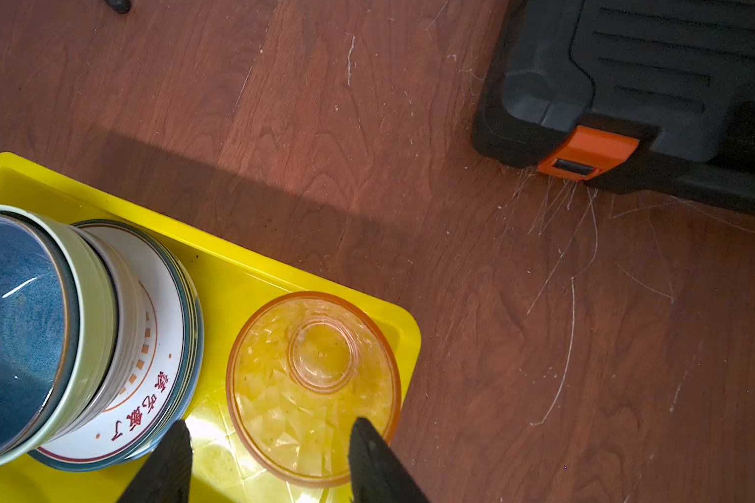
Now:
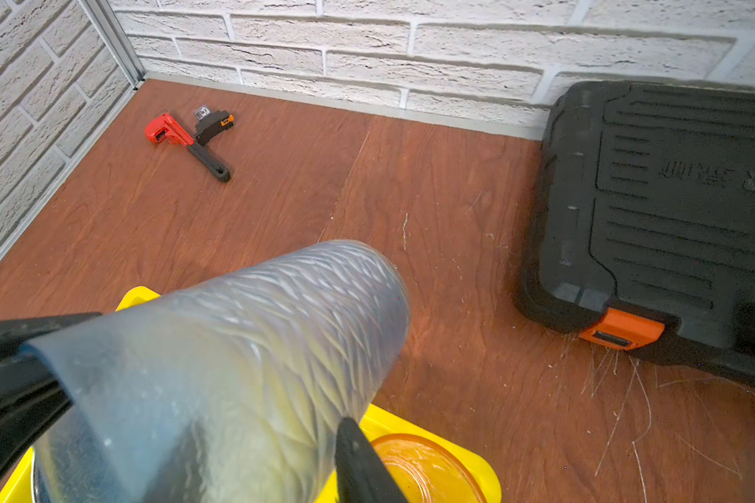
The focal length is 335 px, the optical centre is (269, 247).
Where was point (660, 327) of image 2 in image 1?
[633, 143]
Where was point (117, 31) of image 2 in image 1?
out of view
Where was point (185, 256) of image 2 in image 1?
[84, 117]
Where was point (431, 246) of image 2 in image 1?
[381, 78]
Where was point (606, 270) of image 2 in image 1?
[586, 75]
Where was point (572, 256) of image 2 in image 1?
[546, 61]
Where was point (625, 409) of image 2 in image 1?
[570, 245]
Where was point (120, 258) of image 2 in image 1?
[6, 128]
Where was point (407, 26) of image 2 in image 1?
out of view
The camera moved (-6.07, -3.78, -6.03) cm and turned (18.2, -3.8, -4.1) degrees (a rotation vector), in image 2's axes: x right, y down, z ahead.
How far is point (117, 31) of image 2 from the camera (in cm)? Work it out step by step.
In image 1: out of view, so can't triangulate
Depth ≈ 71.9 cm
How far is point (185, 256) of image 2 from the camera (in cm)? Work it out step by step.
In image 1: (84, 117)
Lens distortion: small, but non-square pixels can throw off triangulation
Depth ≈ 50.1 cm
